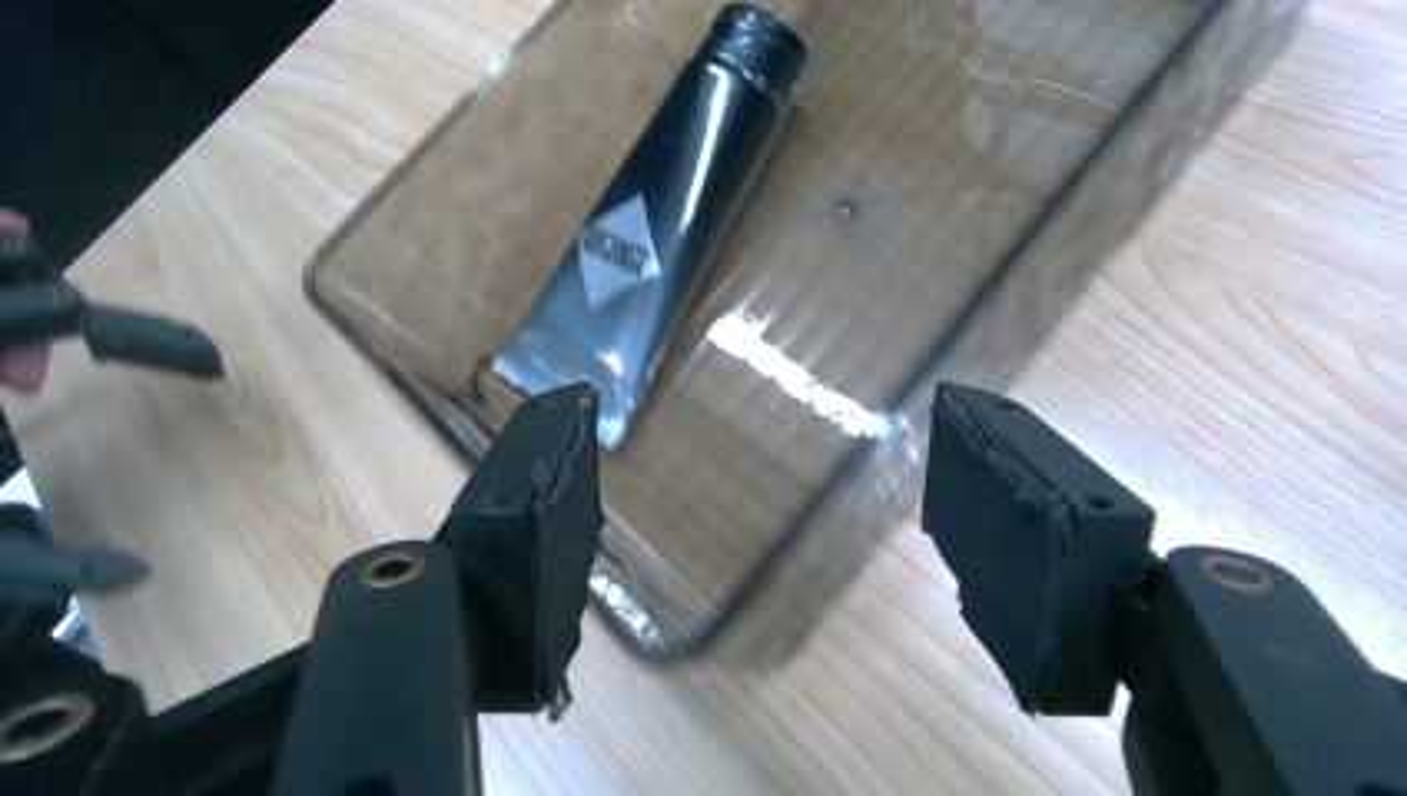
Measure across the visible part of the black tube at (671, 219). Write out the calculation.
Physical size ≈ 3.9 cm
Edge pixels: (614, 183), (714, 247)
Size in the image = √((714 - 614)² + (247 - 183)²) = 119 px
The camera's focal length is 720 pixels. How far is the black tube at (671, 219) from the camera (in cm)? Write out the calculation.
Distance from the camera = focal length × physical size / size in the image = 720 × 3.9 / 119 = 23.6 cm
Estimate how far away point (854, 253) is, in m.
0.23
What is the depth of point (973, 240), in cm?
22.1
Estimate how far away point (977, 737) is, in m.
0.17
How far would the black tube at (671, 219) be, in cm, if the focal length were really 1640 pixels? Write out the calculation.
Distance from the camera = focal length × physical size / size in the image = 1640 × 3.9 / 119 = 53.7 cm
